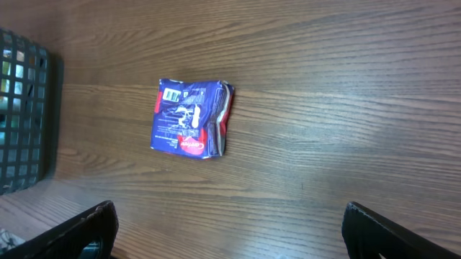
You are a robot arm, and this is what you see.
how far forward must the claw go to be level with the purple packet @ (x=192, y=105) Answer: roughly 28.0 centimeters
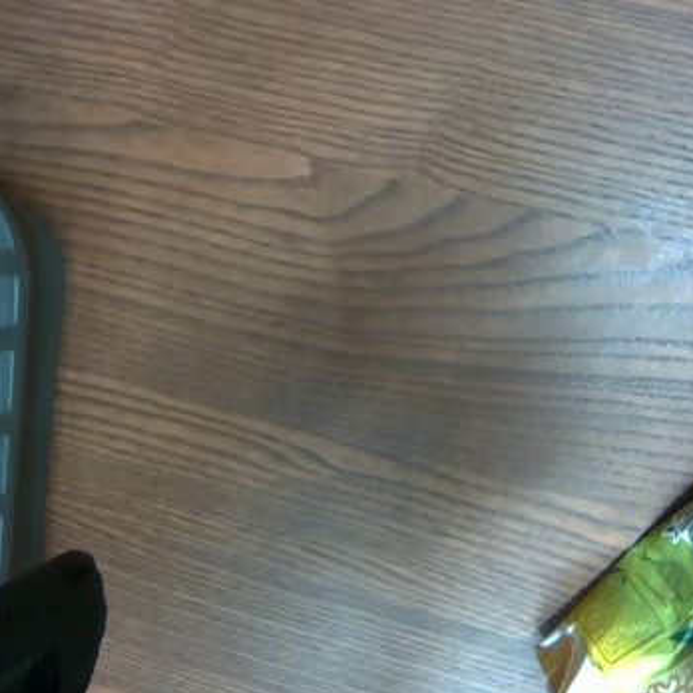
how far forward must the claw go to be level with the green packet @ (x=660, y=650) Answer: roughly 10.9 centimeters
